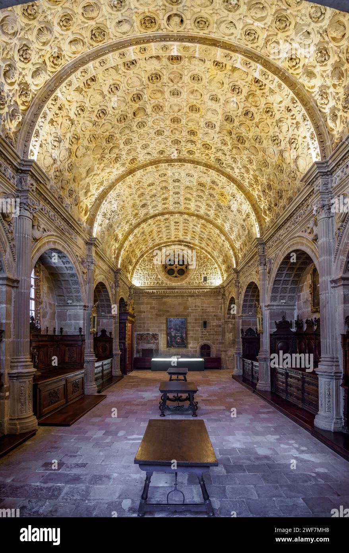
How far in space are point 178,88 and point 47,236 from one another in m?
5.75

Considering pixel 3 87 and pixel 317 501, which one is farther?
pixel 3 87

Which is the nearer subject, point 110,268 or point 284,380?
point 284,380

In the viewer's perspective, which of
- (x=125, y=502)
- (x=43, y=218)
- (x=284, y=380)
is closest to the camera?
(x=125, y=502)

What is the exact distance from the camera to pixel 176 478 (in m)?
4.64

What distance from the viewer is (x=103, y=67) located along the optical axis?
29.3 ft

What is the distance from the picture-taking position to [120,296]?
19875 mm

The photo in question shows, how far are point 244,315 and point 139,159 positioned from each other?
908cm

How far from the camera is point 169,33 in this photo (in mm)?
8273

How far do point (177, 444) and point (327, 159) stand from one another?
22.1ft

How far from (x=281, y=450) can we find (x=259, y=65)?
8554 mm

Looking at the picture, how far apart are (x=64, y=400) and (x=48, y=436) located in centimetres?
291

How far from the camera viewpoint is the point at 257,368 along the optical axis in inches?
552

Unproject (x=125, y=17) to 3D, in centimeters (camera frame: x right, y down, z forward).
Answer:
(-108, -566, 773)

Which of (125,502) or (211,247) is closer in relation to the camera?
(125,502)

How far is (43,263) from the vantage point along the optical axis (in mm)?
11258

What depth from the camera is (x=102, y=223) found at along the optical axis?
50.9ft

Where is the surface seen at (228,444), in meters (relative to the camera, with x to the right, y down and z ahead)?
(1.04, 3.26, 6.86)

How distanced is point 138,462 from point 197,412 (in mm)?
5870

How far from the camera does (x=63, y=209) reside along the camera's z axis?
10.5 m

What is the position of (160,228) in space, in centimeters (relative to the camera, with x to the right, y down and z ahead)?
(-89, -310, 2308)

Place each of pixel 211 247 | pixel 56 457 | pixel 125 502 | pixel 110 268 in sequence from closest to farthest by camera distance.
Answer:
pixel 125 502
pixel 56 457
pixel 110 268
pixel 211 247

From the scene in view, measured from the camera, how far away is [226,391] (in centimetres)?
1342
